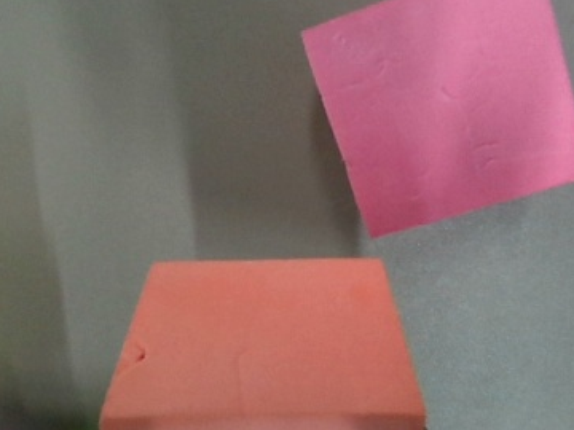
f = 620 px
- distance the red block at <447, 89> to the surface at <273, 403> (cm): 9
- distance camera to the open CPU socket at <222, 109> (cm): not visible
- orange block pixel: <255, 418>
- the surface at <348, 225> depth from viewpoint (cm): 23
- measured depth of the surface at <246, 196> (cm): 24
